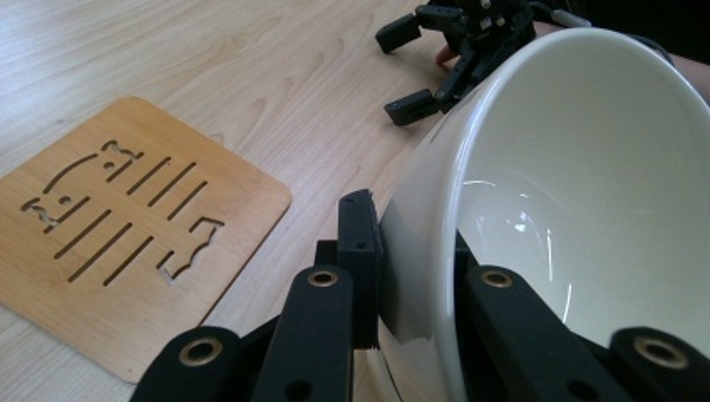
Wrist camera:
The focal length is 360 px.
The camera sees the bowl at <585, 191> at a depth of 0.176 m.
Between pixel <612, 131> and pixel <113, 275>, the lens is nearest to pixel <612, 131>.
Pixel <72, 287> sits 0.187 m from the camera.
